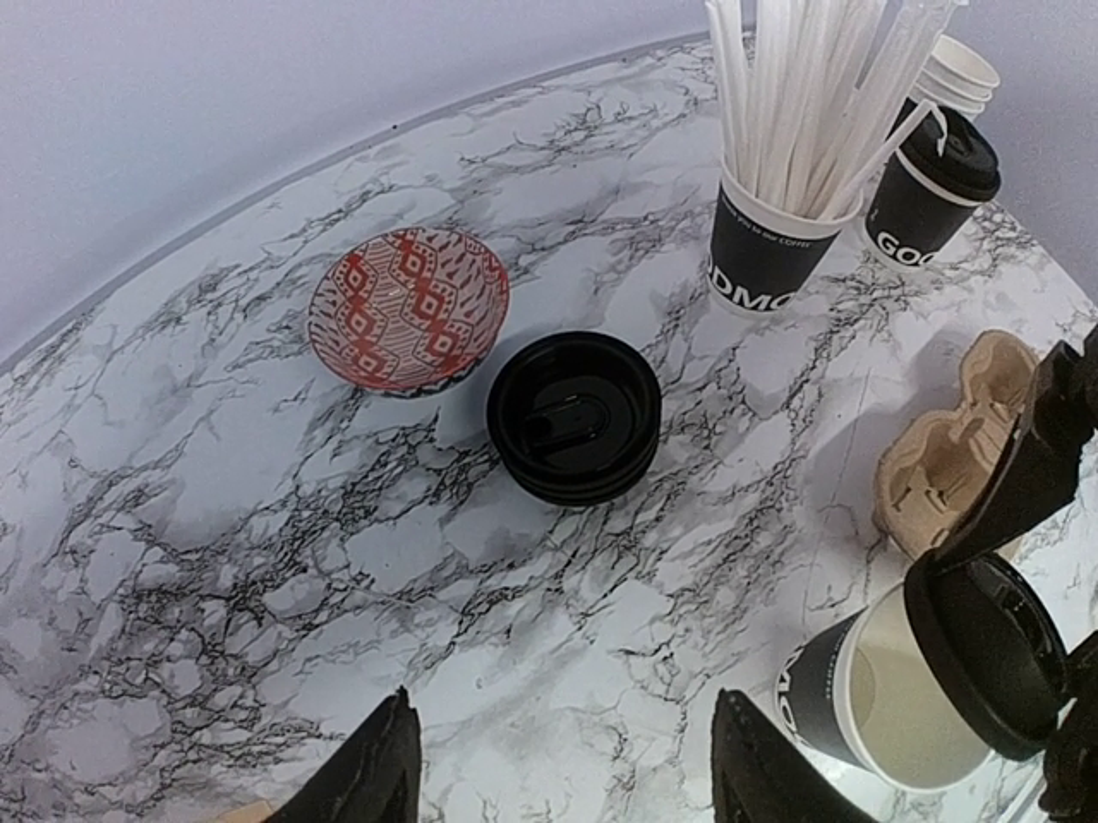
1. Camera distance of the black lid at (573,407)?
The depth is 31 cm.
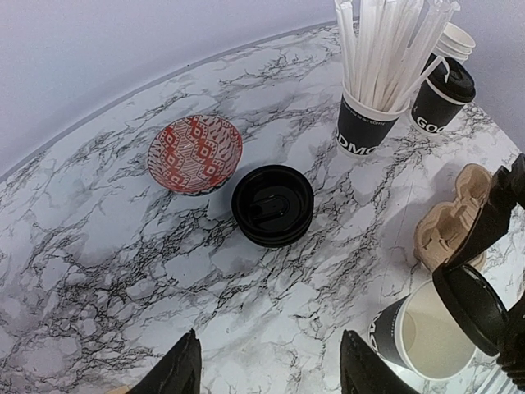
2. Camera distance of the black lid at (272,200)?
The depth is 32 cm.
